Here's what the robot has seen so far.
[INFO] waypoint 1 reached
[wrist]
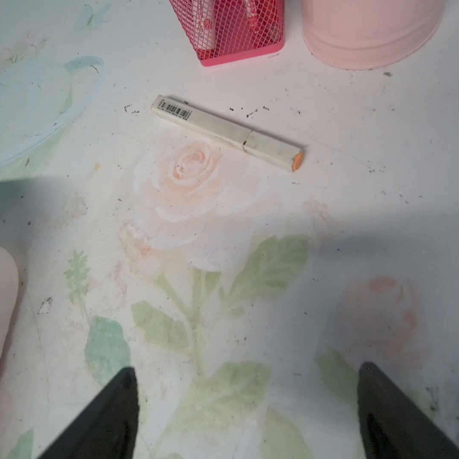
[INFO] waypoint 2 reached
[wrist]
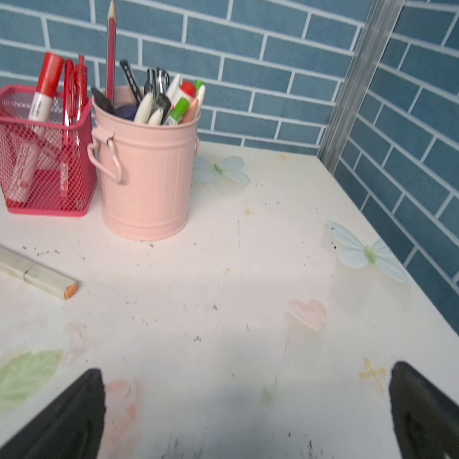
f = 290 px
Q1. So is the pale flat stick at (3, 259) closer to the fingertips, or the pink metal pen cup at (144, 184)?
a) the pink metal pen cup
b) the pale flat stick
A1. a

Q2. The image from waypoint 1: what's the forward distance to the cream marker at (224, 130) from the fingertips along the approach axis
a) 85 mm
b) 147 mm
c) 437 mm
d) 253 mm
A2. b

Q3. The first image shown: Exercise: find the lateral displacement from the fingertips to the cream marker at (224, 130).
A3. 12 mm left.

